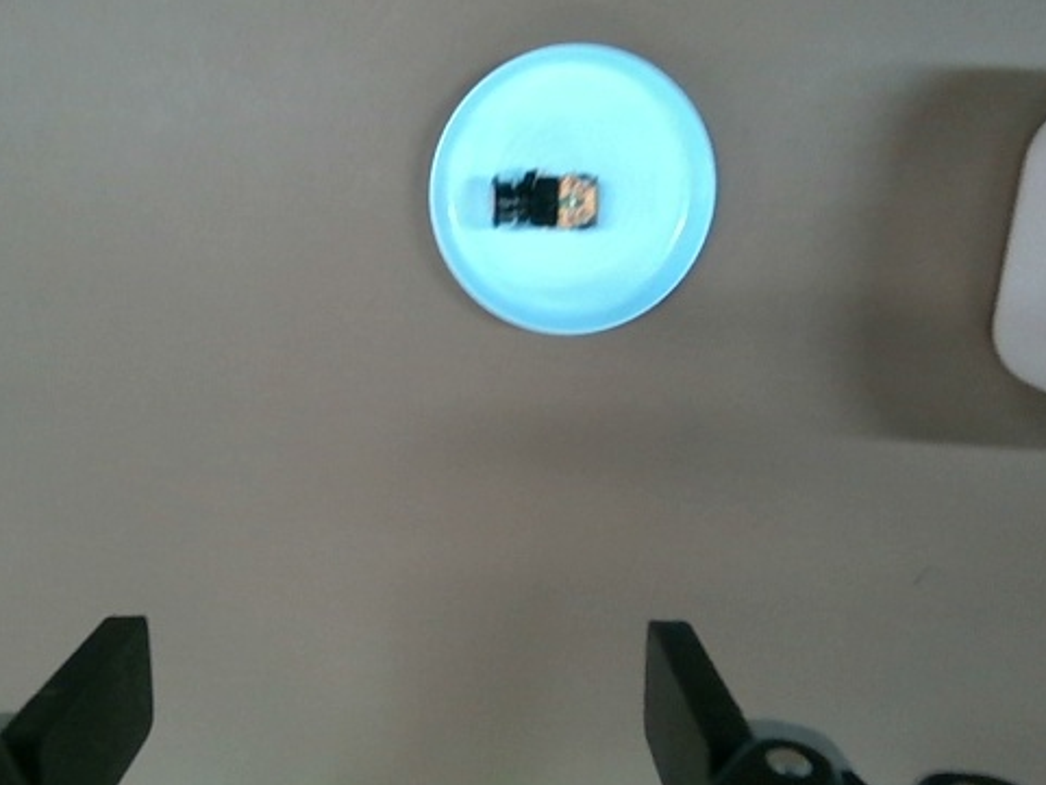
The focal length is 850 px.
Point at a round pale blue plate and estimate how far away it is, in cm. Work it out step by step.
Pixel: (562, 109)
Endpoints: (573, 44), (573, 333)
Apparent size = 333 - 44 = 289 px
Physical size ~ 18.7 cm
Depth = focal length * physical size / apparent size = 850 * 18.7 / 289 = 55.0 cm
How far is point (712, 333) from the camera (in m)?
0.588
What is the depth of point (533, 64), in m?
0.542
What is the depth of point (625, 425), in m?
0.601
